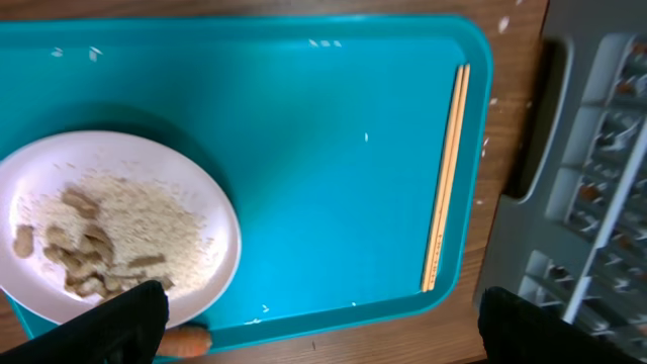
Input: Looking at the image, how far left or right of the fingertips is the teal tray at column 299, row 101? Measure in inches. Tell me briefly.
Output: For the teal tray: 0.8 in left.
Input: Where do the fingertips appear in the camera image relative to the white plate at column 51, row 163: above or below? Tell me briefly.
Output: In the camera image, the fingertips are below the white plate at column 51, row 163.
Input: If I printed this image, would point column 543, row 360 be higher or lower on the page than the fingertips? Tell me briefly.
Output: In the image, point column 543, row 360 appears lower than the fingertips.
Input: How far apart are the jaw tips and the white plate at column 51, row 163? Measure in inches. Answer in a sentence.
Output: The white plate is 9.7 in away.
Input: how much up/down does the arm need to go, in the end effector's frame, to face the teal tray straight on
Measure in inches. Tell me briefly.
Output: Target offset 0.5 in up.
